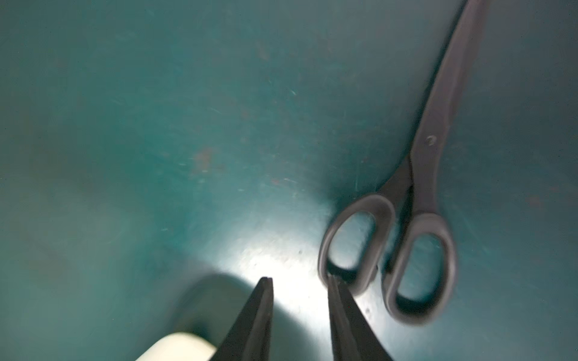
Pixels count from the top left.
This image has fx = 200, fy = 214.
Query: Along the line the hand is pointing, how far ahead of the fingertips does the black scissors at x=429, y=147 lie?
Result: 5 cm
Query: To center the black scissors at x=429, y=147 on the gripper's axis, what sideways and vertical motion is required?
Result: Right 7 cm; up 5 cm
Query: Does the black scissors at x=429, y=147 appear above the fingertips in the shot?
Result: Yes
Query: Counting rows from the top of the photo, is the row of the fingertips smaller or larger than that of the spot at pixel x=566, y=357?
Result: Smaller
